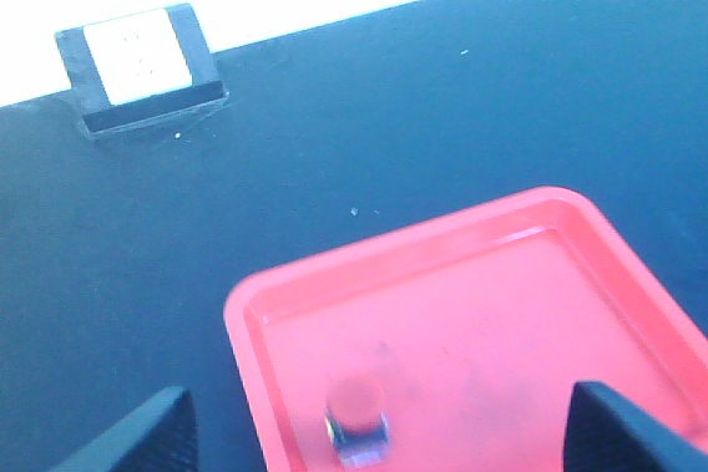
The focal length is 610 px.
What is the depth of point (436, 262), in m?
0.544
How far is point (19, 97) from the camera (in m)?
0.685
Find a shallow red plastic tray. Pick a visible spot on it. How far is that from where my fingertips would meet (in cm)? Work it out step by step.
Where the fingertips would meet: at (389, 426), depth ≈ 12.0 cm
Shallow red plastic tray: at (475, 311), depth ≈ 51.4 cm
Ahead = object depth - fingertip depth = 51.4 - 12.0 = 39.4 cm
Right of the fingertips ≈ 7.3 cm
Down from the fingertips ≈ 0.3 cm
Total distance = √(ahead² + right² + down²) = √(39.4² + 7.3² + 0.3²) = 40.1 cm
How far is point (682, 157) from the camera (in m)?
0.630
